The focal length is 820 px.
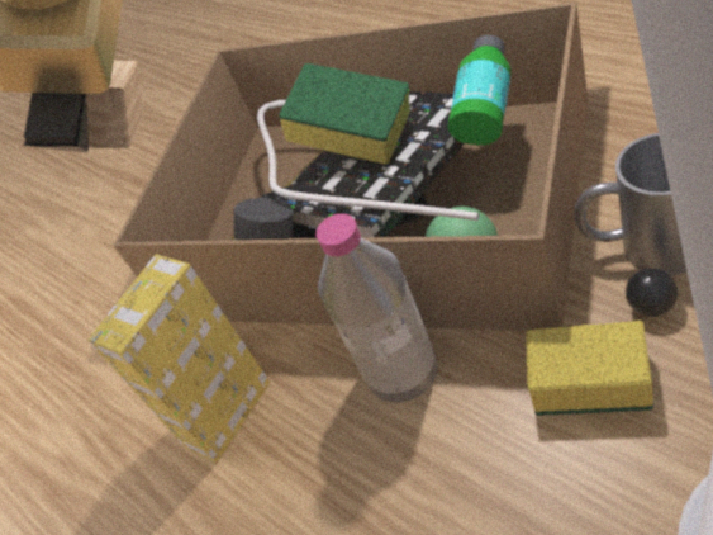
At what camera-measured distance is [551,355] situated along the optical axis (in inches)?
25.36

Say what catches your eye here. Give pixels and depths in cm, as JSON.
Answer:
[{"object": "bottle", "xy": [480, 94], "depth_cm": 74.5}, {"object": "box", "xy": [181, 356], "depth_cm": 65.0}, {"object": "sponge", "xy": [589, 369], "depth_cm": 62.7}, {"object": "ball", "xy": [651, 292], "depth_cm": 66.0}]

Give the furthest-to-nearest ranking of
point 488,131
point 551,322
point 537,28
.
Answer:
1. point 537,28
2. point 488,131
3. point 551,322

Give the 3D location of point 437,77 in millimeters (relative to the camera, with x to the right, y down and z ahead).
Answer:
(88, -206, 897)

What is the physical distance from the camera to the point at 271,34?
116.5cm

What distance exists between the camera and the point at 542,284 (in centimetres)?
65.9

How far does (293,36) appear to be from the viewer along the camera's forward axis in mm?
1144

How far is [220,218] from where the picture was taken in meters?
0.930

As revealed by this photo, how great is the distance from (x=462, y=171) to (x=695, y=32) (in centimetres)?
63.8

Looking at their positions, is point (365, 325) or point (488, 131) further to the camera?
point (488, 131)

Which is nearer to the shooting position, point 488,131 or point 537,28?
point 488,131

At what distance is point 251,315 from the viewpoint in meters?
0.805

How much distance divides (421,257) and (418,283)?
3.5 cm

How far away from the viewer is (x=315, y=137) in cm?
78.4

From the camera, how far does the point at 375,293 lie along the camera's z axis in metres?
0.608

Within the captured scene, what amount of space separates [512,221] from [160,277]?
1.142ft

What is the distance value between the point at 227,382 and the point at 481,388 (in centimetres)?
21.7

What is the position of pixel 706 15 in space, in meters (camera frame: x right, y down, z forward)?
(0.091, -0.065, 0.218)
